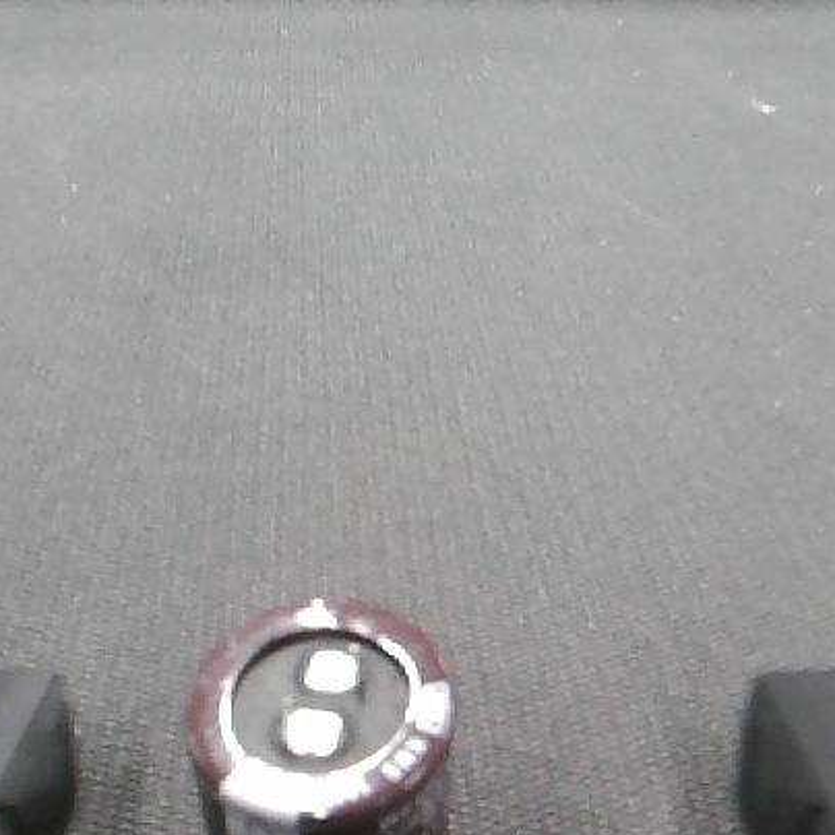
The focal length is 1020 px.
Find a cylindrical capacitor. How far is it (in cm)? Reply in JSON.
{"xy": [321, 707], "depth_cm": 10.8}
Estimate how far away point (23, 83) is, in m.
0.34
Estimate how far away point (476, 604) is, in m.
0.18
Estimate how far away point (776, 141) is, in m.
0.35
